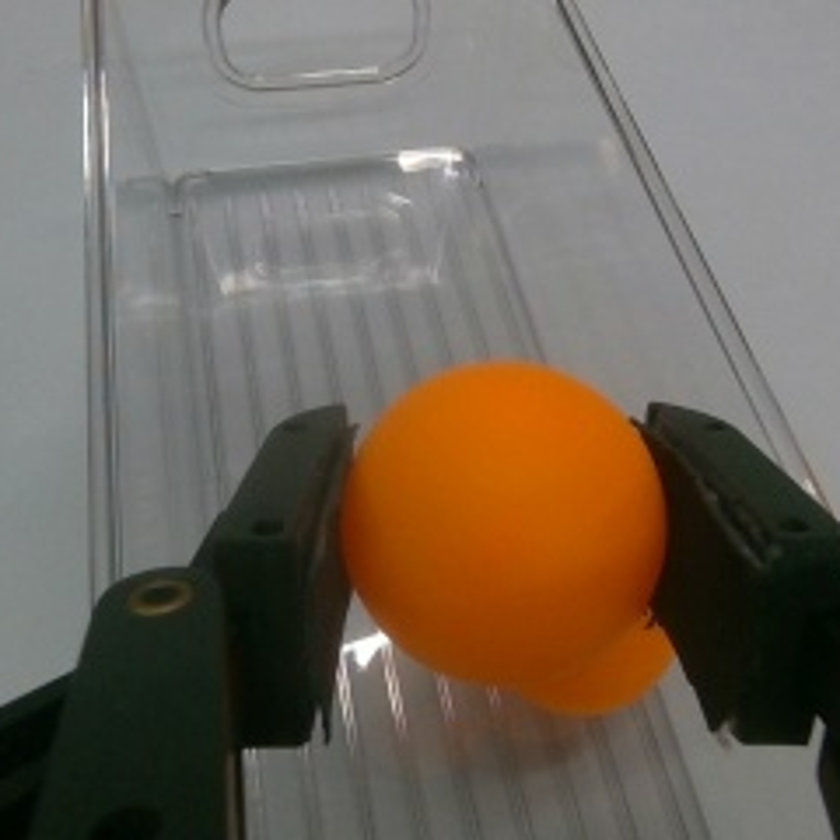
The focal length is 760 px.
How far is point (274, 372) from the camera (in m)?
0.198
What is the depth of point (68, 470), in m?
0.184
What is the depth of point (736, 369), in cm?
20.9
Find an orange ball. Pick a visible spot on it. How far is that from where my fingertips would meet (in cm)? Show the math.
Where the fingertips would meet: at (488, 470), depth ~ 11.4 cm
Orange ball: at (505, 526), depth ~ 7.8 cm
Forward = object depth - fingertip depth = 7.8 - 11.4 = -3.6 cm
Right of the fingertips ~ -0.1 cm
Down from the fingertips ~ 0.3 cm
Total distance = sqrt(forward**2 + right**2 + down**2) = sqrt((-3.6)**2 + (-0.1)**2 + 0.3**2) = 3.6 cm
